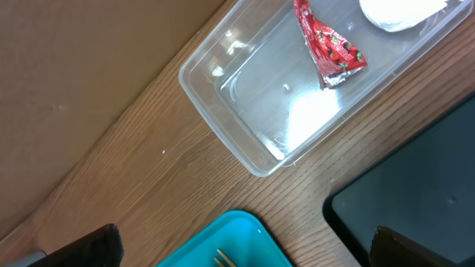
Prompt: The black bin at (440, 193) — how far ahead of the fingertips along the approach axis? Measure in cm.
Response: about 21.0 cm

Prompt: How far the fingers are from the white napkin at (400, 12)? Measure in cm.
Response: about 36.2 cm

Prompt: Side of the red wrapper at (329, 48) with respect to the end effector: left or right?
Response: right

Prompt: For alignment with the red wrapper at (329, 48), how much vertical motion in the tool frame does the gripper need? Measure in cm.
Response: 4.1 cm up

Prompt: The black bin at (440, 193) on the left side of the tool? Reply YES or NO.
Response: NO

